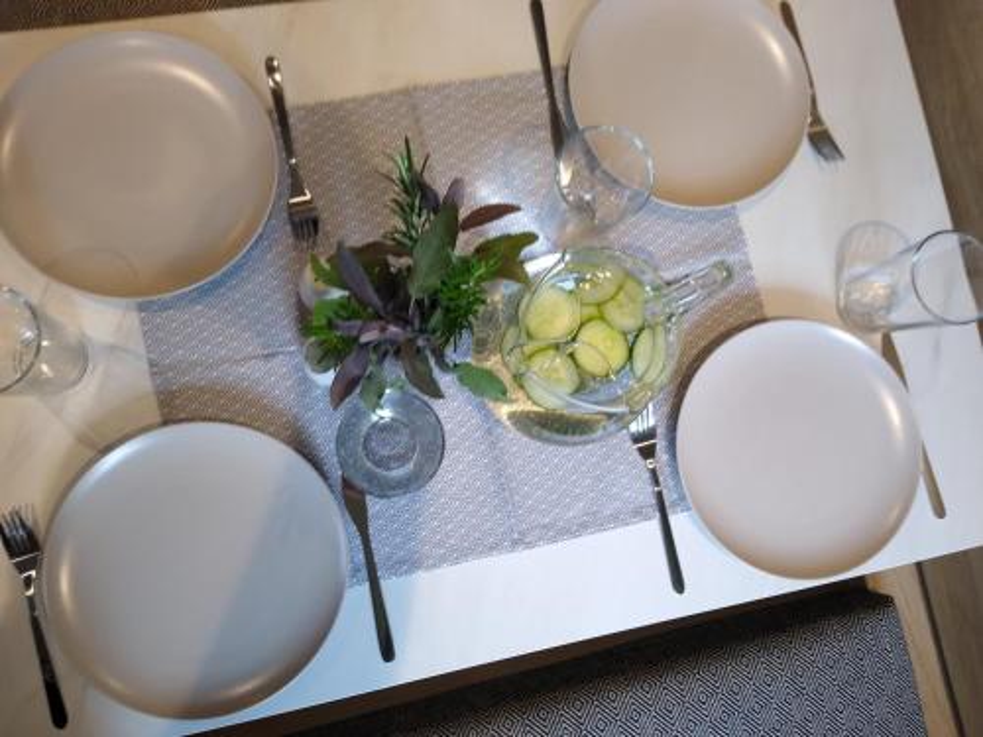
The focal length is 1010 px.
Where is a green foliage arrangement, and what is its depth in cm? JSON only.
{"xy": [411, 291], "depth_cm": 72.5}
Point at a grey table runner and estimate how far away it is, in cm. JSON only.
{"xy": [482, 453], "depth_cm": 98.6}
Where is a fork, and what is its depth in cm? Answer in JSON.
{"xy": [299, 189], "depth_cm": 96.9}
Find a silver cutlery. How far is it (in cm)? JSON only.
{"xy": [647, 454], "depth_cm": 100.0}
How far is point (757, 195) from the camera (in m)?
1.045
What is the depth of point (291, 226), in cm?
98.0
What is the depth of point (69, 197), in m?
0.945
